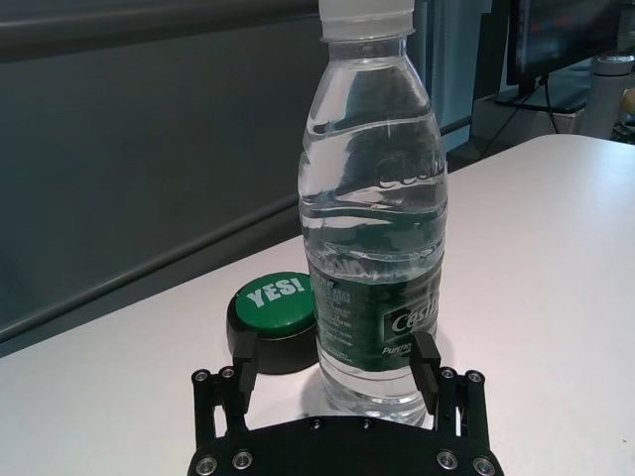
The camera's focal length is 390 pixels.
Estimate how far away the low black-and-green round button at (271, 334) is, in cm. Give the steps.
True size: about 7.5 cm
Edge pixels: (267, 275), (275, 375)
Size in pixels = sqrt((275 - 267)^2 + (375 - 275)^2) = 100 px
Depth = focal length * true size / size in pixels = 390 * 7.5 / 100 = 29.2 cm
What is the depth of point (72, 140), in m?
0.550
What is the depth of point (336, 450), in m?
0.100
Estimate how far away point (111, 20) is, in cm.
46.0
